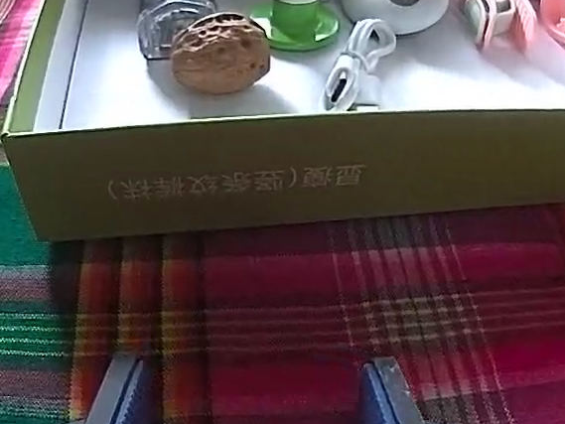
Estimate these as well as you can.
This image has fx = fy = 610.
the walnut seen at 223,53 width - 28 mm
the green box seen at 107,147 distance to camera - 127 mm
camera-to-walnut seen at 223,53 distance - 168 mm
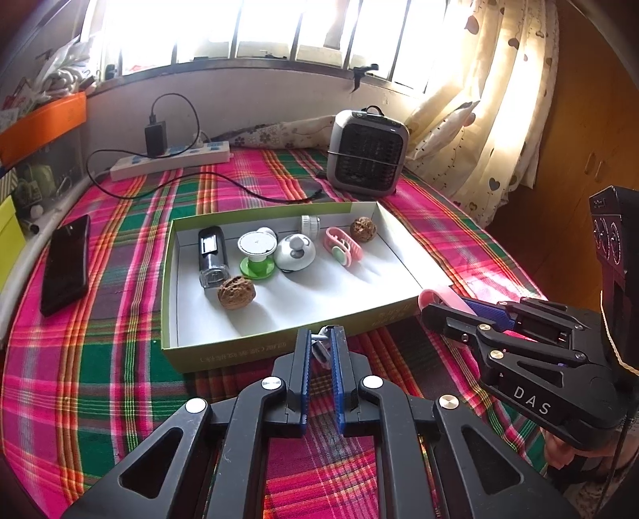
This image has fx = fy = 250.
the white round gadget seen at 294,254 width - 39 mm
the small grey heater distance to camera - 331 mm
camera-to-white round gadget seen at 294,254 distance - 223 mm
